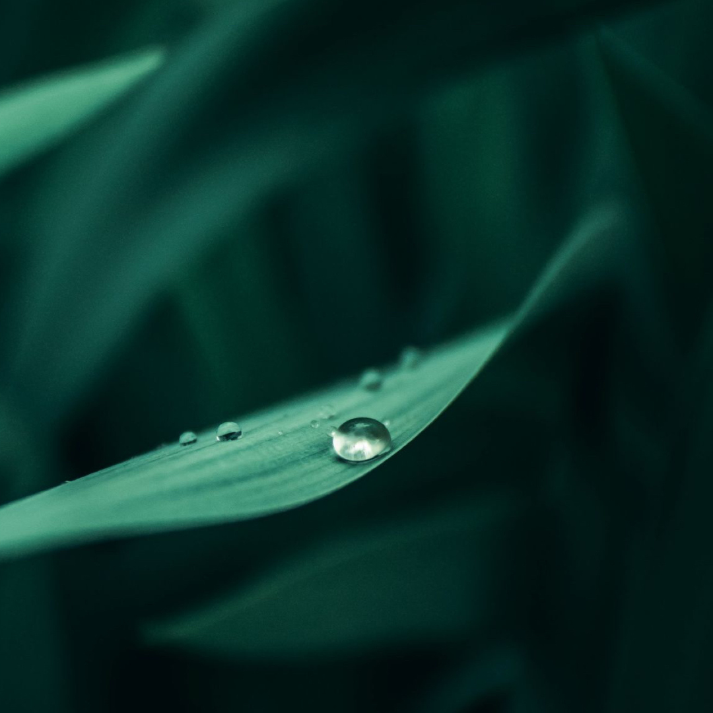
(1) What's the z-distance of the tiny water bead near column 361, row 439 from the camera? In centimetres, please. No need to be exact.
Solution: 6 centimetres
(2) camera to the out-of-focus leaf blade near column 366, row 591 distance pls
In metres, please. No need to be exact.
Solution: 0.09 metres
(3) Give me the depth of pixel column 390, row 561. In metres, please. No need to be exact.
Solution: 0.09 metres
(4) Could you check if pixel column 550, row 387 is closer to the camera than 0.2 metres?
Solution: yes
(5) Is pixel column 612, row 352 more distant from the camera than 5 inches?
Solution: no
